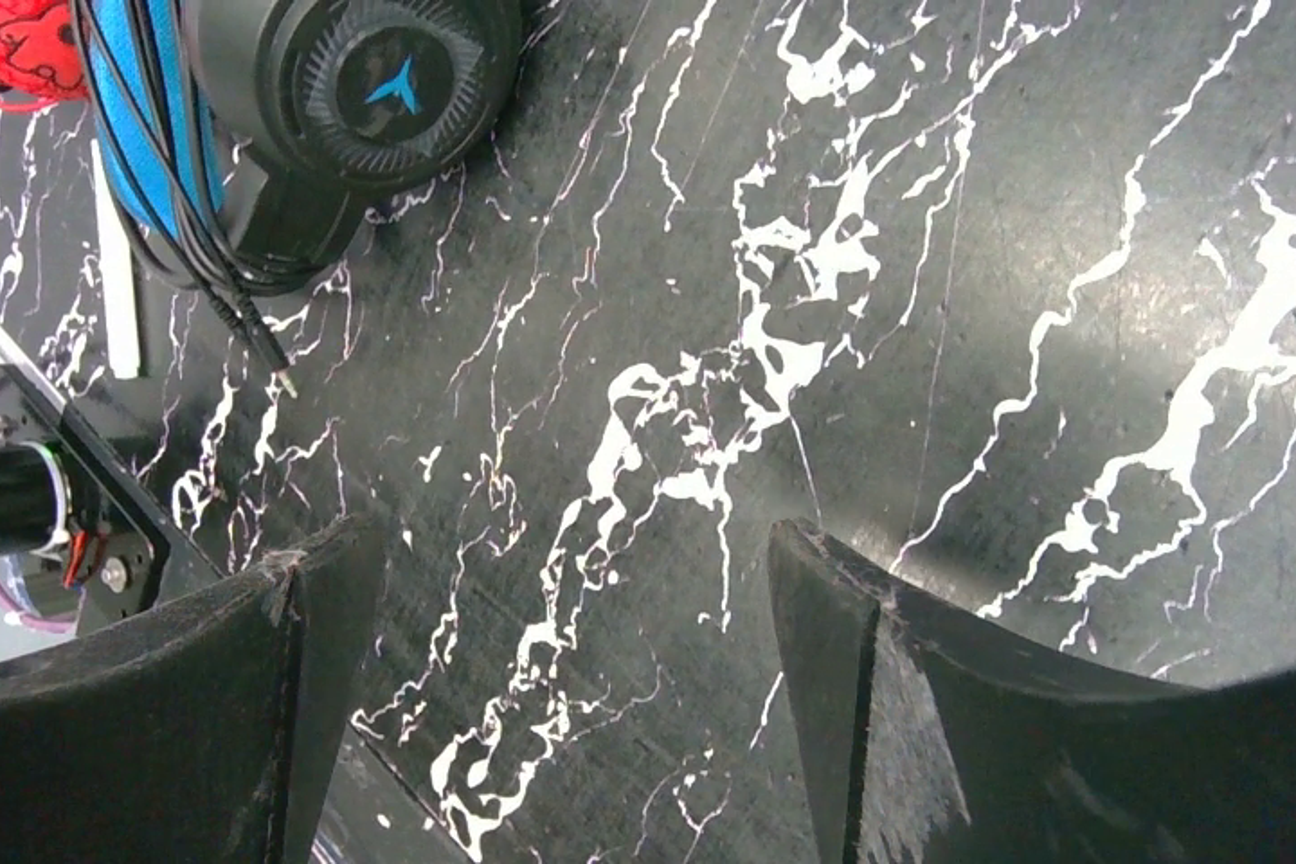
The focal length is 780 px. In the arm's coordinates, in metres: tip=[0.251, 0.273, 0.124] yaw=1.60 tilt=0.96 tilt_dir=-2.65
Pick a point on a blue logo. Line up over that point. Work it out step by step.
Blue logo: at (400, 85)
Where the gripper would land: (769, 480)
Offset right in the picture ≈ -0.094 m
Offset up in the picture ≈ 0.121 m
Picture right, in the arm's axes = (cos(yaw), sin(yaw)) = (cos(1.60), sin(1.60)) = (-0.029, 1.000)
Picture up, in the arm's axes = (-sin(yaw), cos(yaw)) = (-1.000, -0.029)
Move = offset right · picture right + offset up · picture up = -0.094 · (-0.029, 1.000) + 0.121 · (-1.000, -0.029) = (-0.118, -0.098) m
Goal = tip + move = (0.251, 0.273) + (-0.118, -0.098) = (0.133, 0.175) m
Length of the move = √((-0.118)² + (-0.098)²) = 0.153 m
Lined up before moving (within 0.02 m)? 0.153 ≥ 0.02, so no
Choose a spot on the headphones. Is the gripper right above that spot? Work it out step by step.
Headphones: at (353, 89)
Where the gripper would land: (769, 480)
Offset right in the picture ≈ -0.100 m
Offset up in the picture ≈ 0.116 m
Picture right, in the arm's axes = (cos(yaw), sin(yaw)) = (cos(1.60), sin(1.60)) = (-0.029, 1.000)
Picture up, in the arm's axes = (-sin(yaw), cos(yaw)) = (-1.000, -0.029)
Move = offset right · picture right + offset up · picture up = -0.100 · (-0.029, 1.000) + 0.116 · (-1.000, -0.029) = (-0.113, -0.103) m
Goal = tip + move = (0.251, 0.273) + (-0.113, -0.103) = (0.138, 0.170) m
Length of the move = √((-0.113)² + (-0.103)²) = 0.153 m
Lined up (within 0.02 m)? 0.153 ≥ 0.02, so no
